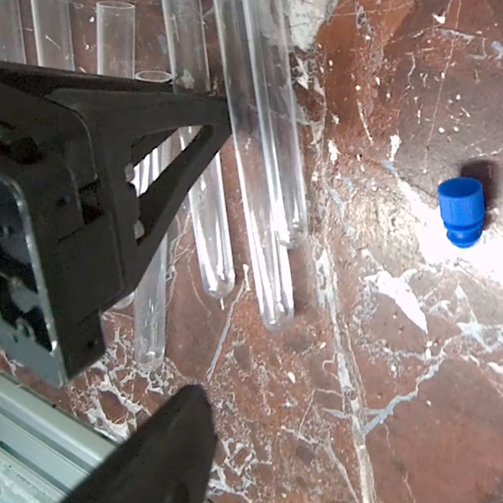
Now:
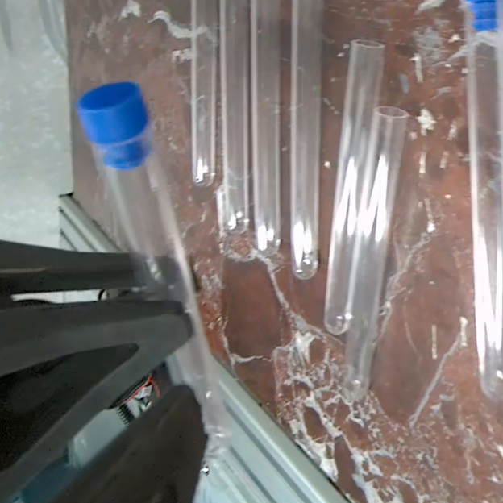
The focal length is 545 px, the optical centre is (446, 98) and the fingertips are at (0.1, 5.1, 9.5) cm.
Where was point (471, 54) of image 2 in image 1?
[221, 9]
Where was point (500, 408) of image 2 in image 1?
[285, 339]
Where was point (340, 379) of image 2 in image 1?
[134, 354]
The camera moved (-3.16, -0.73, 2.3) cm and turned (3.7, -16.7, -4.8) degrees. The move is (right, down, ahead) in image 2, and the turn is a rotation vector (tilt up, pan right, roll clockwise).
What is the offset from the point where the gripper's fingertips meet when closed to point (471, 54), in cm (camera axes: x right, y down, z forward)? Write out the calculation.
In image 1: (221, 9)
Lens distortion: small
Corrected for the turn = (221, 9) rotated by (-3.7, 16.7, 4.8) degrees = (398, 39)
Parallax in x = 398 - 471 = -73 px
Pixels from centre = 398 - 446 = -48 px
Depth = (focal length * move right - pixels from centre * move ahead) / parallax = (545 * (-3.16) - (-48) * 2.3) / (-73) = (-1722.2 - (-110.4)) / (-73) = -1611.8 / (-73) = 22.1 cm
Right of the camera = (x - centre x) * depth / focal length = (471 - 446) * 22.1 / 545 = 1.0 cm
Down from the camera = (y - centre y) * depth / focal length = (54 - 98) * 22.1 / 545 = -1.8 cm
From the fingertips = (right, down, depth) - fingertips = (1.0, -1.8, 22.1) - (0.1, 5.1, 9.5) = (0.9, -6.9, 12.6) cm
Is that point where the fingertips would close? no
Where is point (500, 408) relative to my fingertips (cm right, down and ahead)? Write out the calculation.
In image 1: (285, 339)
Lens distortion: small
Corrected for the turn = (285, 339) rotated by (-3.7, 16.7, 4.8) degrees = (425, 362)
Parallax in x = 425 - 500 = -75 px
Pixels from centre = 425 - 446 = -21 px
Depth = (focal length * move right - pixels from centre * move ahead) / parallax = (545 * (-3.16) - (-21) * 2.3) / (-75) = (-1722.2 - (-48.3)) / (-75) = -1673.9 / (-75) = 22.3 cm
Right of the camera: about 2.2 cm
Down from the camera: about 11.8 cm
From the fingertips = (right, down, depth) - fingertips = (2.2, 11.8, 22.3) - (0.1, 5.1, 9.5) = (2.1, 6.7, 12.8) cm
Is that point where the fingertips would close? no
